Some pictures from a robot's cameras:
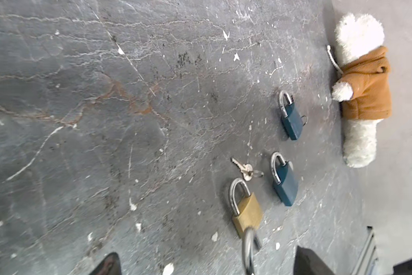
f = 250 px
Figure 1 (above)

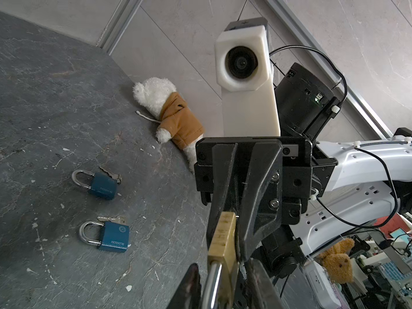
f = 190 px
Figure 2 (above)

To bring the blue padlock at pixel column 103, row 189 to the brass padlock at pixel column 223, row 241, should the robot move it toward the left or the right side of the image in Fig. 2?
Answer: Right.
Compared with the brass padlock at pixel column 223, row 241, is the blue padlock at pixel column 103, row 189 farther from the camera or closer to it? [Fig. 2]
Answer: Farther.
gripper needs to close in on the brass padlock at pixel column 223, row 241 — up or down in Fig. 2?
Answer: Up.
